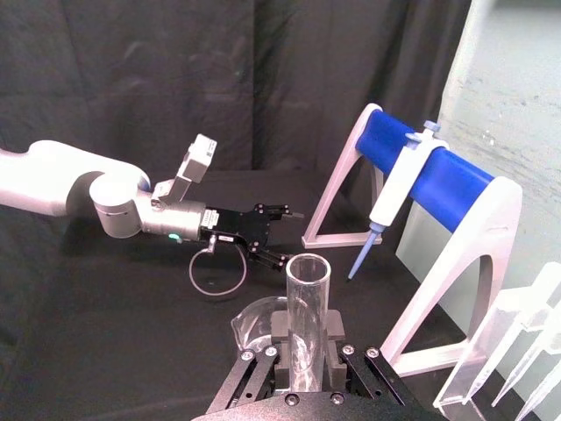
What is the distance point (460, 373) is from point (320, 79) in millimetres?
703

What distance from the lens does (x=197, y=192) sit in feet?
2.665

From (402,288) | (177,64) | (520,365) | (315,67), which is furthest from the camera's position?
(315,67)

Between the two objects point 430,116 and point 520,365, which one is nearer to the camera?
point 520,365

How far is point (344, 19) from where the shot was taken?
2.574 feet

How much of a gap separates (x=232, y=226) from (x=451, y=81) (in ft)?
2.325

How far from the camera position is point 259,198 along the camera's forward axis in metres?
0.814

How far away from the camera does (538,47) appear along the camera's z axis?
0.664 meters

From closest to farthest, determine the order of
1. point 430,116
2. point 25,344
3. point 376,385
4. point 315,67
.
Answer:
point 376,385
point 25,344
point 315,67
point 430,116

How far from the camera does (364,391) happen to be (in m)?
0.121

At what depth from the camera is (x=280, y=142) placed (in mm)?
936

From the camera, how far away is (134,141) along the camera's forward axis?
83.1 cm

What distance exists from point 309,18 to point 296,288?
31.43 inches

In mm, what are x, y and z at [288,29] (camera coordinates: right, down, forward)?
(21, -414, 782)

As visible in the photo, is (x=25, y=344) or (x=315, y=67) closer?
(x=25, y=344)

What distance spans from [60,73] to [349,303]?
2.431 feet

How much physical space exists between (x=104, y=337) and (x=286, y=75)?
0.676 m

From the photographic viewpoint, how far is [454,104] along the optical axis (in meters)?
0.866

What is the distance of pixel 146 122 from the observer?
0.812m

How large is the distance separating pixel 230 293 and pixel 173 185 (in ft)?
0.665

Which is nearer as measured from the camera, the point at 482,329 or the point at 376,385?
the point at 376,385

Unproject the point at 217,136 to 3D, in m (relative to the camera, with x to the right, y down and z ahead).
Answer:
(-0.156, -0.188, 0.868)

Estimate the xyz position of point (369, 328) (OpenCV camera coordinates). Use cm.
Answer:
(13.5, 17.6, 51.7)
